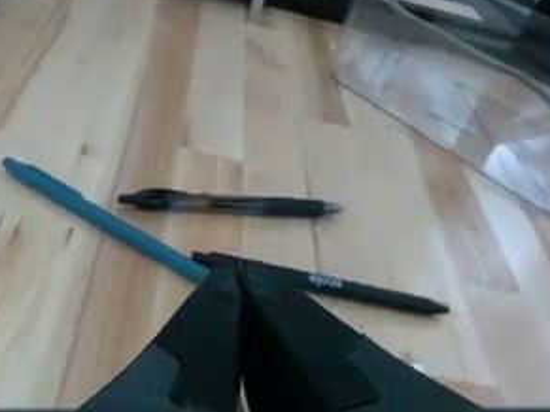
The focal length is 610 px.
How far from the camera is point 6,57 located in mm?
425

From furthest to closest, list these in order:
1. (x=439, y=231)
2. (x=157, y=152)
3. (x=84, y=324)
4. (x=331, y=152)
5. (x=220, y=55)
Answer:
(x=220, y=55), (x=331, y=152), (x=439, y=231), (x=157, y=152), (x=84, y=324)

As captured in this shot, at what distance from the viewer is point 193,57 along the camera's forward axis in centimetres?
51.5

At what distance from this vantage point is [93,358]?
26.3 cm

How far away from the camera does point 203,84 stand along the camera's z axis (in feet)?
1.59

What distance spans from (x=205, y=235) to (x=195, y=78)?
18.3cm

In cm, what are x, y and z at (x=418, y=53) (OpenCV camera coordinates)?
(11.1, -12.1, 50.2)

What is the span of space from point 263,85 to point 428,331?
0.25 m

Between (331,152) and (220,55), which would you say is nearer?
(331,152)

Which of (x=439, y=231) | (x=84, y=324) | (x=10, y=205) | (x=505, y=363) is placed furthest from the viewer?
(x=439, y=231)

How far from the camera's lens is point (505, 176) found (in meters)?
0.50

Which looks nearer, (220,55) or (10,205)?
(10,205)

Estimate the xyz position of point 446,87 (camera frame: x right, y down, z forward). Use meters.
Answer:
(0.131, -0.093, 0.501)

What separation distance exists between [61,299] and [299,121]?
259 mm

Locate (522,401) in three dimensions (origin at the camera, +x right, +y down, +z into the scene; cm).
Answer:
(12.2, 9.8, 33.2)

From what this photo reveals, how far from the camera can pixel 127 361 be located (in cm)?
26.8

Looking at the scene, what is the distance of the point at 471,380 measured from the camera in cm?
33.1

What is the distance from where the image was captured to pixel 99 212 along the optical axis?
325 mm

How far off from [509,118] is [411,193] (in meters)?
0.10

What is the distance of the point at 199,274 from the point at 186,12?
349mm

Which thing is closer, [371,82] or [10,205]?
[10,205]

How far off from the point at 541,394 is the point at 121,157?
0.27m

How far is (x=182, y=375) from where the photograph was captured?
0.213 ft
